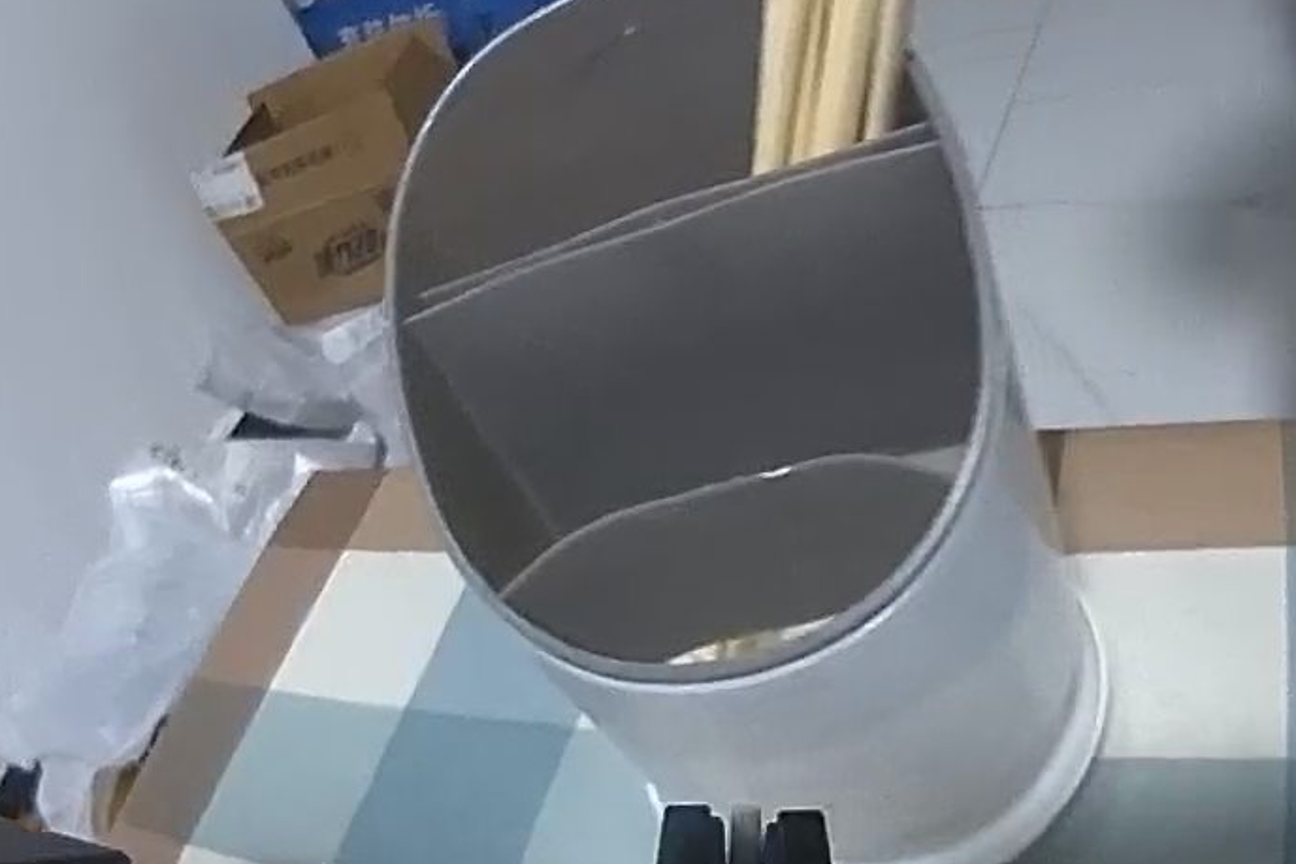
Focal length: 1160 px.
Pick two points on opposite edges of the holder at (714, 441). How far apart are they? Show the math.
Real size ~ 10.4 cm
Edge pixels: (445, 537), (1016, 377)
Size in pixels = sqrt((1016 - 445)**2 + (537 - 377)**2) = 593 px
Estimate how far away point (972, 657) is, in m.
0.202
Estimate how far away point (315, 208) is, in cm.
108.7
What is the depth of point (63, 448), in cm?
101.9
